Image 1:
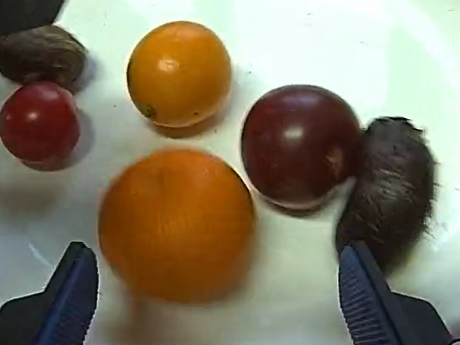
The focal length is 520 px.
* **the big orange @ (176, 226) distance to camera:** 13.2 cm
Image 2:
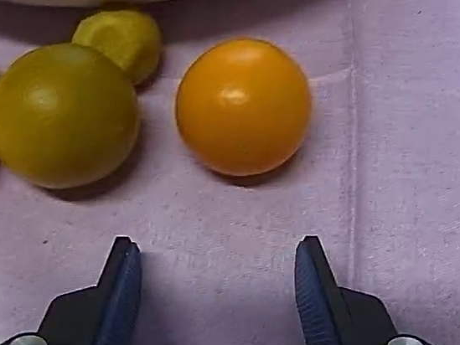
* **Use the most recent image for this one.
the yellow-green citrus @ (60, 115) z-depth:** 12.0 cm
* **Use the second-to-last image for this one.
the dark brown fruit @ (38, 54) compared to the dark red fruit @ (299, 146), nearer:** The dark red fruit
